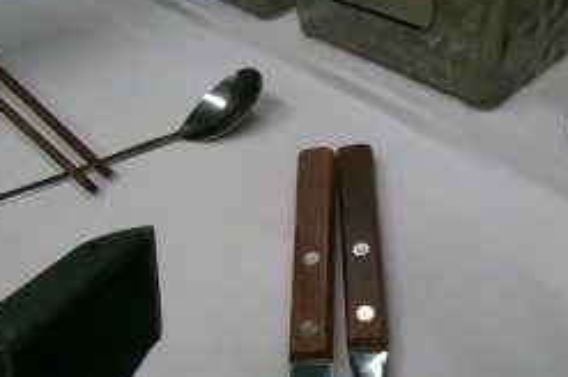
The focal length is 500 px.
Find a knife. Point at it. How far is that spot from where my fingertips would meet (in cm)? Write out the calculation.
Where the fingertips would meet: at (381, 236), depth ~ 11.2 cm
Knife: at (369, 329), depth ~ 15.4 cm
Forward = object depth - fingertip depth = 15.4 - 11.2 = 4.2 cm
Right of the fingertips ~ -0.1 cm
Down from the fingertips ~ 3.1 cm
Total distance = sqrt(forward**2 + right**2 + down**2) = sqrt(4.2**2 + (-0.1)**2 + 3.1**2) = 5.2 cm
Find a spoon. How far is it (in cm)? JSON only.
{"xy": [221, 109], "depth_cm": 24.5}
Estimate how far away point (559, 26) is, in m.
0.245
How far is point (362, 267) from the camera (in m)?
0.171
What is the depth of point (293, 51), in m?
0.307
